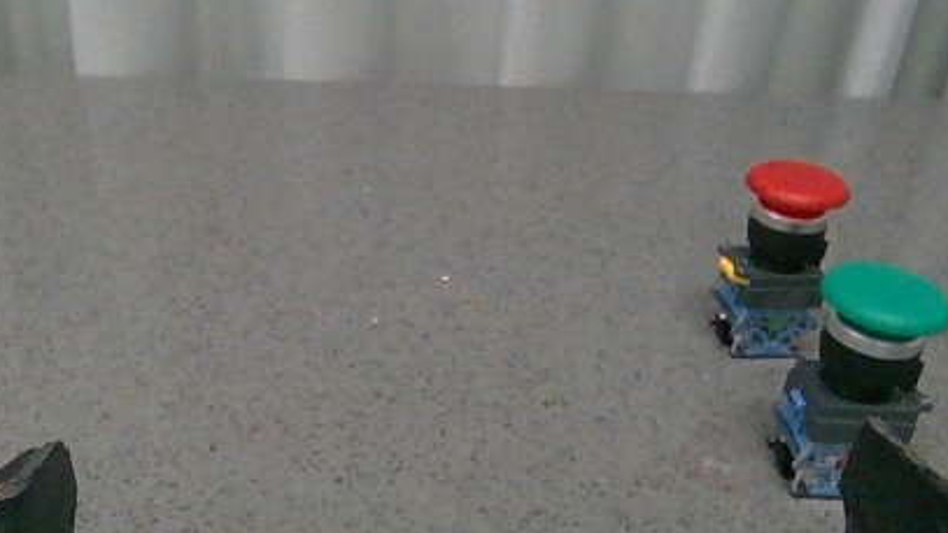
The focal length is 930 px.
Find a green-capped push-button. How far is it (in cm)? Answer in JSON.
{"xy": [883, 301], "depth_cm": 28.4}
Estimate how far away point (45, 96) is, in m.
0.661
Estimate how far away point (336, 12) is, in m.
0.666
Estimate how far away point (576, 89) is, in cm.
69.2
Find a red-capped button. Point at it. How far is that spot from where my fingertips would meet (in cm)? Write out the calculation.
Where the fingertips would meet: pixel (439, 465), depth ≈ 10.2 cm
Red-capped button: pixel (795, 187), depth ≈ 35.6 cm
Ahead = object depth - fingertip depth = 35.6 - 10.2 = 25.4 cm
Right of the fingertips ≈ 15.9 cm
Down from the fingertips ≈ -5.3 cm
Distance = √(ahead² + right² + down²) = √(25.4² + 15.9² + (-5.3)²) = 30.4 cm
